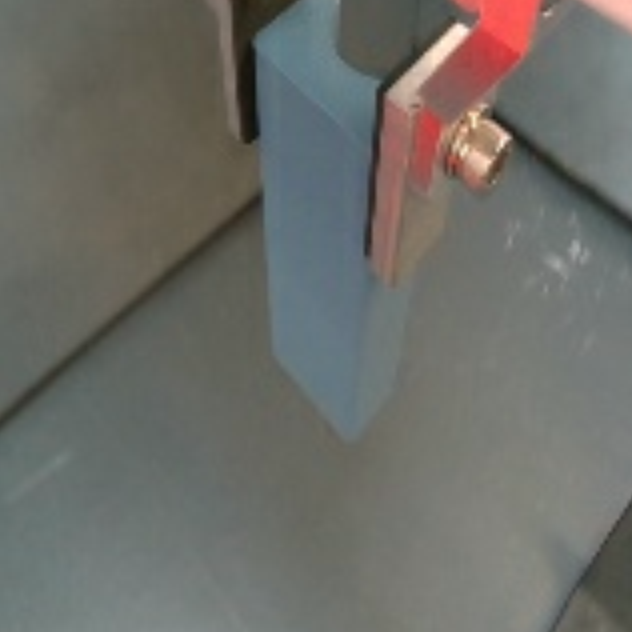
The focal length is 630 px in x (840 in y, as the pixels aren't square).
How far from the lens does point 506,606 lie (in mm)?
250

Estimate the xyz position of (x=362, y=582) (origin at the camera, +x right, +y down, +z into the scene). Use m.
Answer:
(0.018, 0.080, 0.252)

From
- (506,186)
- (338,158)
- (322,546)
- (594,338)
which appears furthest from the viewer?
(506,186)

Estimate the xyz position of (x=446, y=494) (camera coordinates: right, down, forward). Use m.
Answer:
(0.056, 0.057, 0.270)

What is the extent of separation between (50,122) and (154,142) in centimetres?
4.8

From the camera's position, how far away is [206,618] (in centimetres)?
24.4

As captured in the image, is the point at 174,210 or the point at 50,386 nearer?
the point at 50,386

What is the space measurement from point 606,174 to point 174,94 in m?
0.23

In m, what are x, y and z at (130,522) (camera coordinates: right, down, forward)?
(-0.078, 0.065, 0.260)

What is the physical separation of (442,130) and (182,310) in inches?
8.72

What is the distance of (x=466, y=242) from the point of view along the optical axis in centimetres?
33.3

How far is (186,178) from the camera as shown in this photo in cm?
31.1

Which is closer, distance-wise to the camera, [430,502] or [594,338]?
[430,502]

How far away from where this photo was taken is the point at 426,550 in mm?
259

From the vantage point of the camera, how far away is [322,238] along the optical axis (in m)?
0.15

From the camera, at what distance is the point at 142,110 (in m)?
0.30

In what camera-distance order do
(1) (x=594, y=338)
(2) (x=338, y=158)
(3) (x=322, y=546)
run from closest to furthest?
(2) (x=338, y=158) → (3) (x=322, y=546) → (1) (x=594, y=338)

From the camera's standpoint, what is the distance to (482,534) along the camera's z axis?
263 mm

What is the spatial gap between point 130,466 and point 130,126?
0.393ft

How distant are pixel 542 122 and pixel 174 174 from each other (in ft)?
0.67

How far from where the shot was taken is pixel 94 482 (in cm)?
26.7

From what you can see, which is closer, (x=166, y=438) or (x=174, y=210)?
(x=166, y=438)

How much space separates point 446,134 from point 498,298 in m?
0.22
